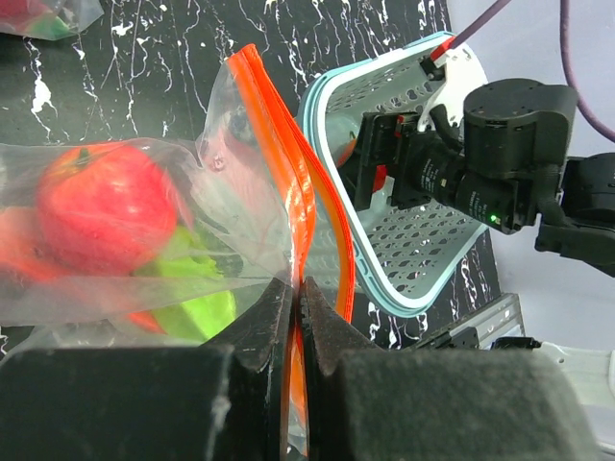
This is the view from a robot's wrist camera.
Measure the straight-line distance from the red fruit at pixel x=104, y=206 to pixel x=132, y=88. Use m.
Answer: roughly 0.168 m
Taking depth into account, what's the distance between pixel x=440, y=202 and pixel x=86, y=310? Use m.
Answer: roughly 0.303 m
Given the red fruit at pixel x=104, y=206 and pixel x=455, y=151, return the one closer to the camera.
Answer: the red fruit at pixel x=104, y=206
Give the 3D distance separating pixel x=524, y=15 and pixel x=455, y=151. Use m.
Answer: roughly 0.558 m
